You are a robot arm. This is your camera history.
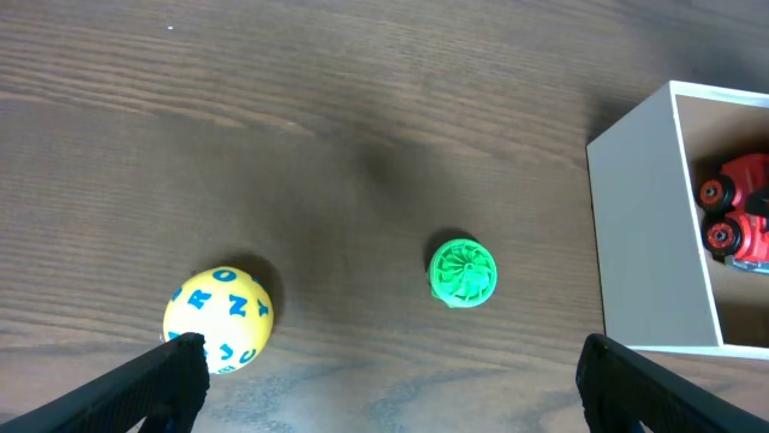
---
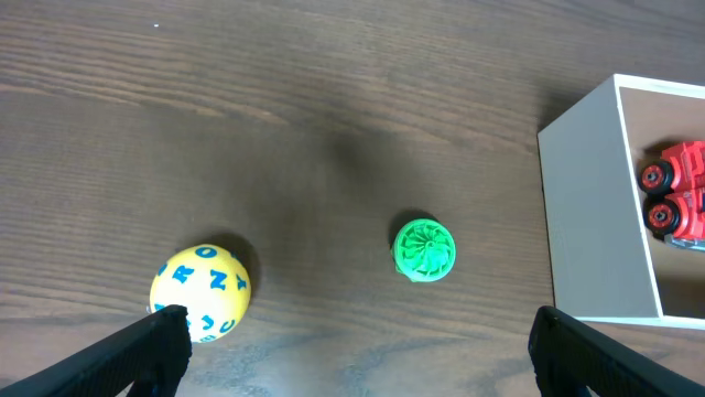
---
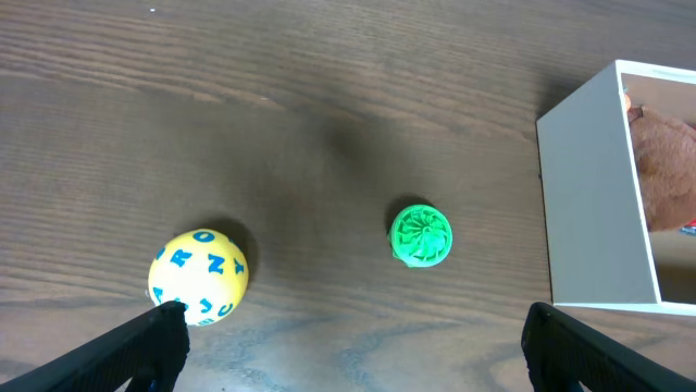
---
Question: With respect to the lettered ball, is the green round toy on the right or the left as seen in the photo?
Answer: Right.

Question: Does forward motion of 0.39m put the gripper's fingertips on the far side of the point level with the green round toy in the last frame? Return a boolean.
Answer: True

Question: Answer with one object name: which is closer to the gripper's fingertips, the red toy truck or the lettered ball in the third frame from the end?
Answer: The lettered ball.

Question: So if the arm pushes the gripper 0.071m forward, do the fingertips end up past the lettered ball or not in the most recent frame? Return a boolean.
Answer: False

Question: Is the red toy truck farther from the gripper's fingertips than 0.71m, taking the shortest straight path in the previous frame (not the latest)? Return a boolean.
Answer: False

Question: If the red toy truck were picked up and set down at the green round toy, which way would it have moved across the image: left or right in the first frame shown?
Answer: Left.

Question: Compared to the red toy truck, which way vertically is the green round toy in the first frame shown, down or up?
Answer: Down.

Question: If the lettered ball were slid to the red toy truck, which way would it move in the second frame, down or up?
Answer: Up.

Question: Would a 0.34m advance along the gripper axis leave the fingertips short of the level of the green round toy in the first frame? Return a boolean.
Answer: False

